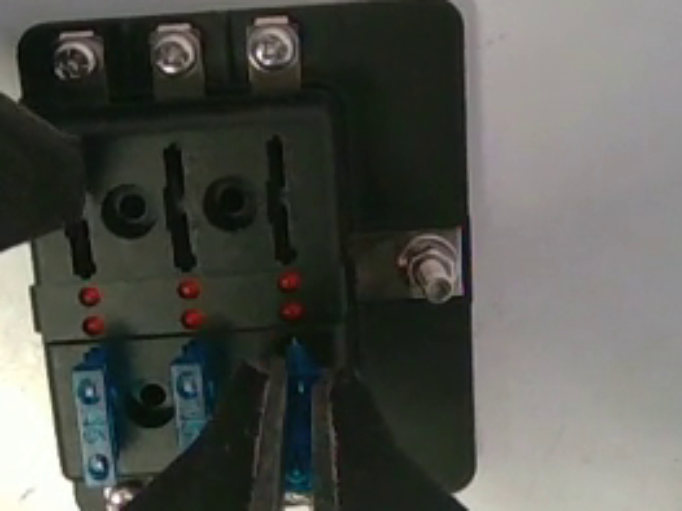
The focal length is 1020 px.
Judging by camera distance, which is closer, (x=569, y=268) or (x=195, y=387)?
(x=195, y=387)

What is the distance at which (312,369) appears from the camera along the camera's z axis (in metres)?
0.145

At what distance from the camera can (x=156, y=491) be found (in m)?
0.093

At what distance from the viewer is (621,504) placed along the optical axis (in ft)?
0.613

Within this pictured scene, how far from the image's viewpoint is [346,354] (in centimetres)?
15.7

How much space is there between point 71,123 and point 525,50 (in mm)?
73

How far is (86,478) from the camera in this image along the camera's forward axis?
0.157m

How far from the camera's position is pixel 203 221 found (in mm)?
148

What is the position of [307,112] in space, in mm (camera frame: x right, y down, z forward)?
(-5, -21, 147)

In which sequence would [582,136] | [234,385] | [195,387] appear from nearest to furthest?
1. [234,385]
2. [195,387]
3. [582,136]

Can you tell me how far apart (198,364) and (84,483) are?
0.033 meters

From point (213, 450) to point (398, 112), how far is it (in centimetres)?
7.6

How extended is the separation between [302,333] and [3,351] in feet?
0.182

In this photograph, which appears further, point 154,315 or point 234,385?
point 154,315

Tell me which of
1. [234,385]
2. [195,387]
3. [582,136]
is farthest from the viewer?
[582,136]

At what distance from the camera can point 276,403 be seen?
0.122 meters

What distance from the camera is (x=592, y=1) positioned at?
16.6cm

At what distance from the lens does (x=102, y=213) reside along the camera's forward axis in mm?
148

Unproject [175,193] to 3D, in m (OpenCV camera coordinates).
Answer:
(-0.024, -0.009, 0.149)

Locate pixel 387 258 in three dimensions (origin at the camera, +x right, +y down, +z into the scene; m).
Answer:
(0.008, 0.000, 0.168)

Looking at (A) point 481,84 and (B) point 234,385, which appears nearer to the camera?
(B) point 234,385

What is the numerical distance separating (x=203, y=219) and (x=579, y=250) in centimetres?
6.7
